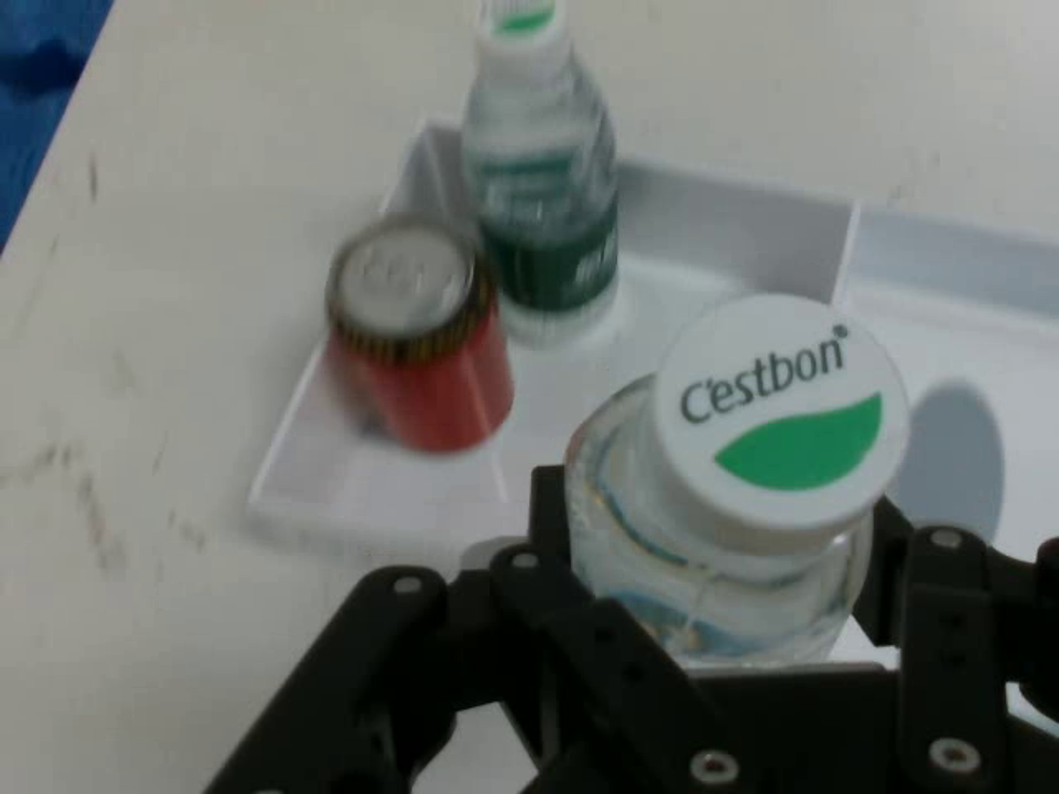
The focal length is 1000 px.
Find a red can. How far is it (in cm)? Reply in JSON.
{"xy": [414, 318], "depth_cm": 36.1}
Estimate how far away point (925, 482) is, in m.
0.431
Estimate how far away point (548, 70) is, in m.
0.322
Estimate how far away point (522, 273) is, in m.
0.410
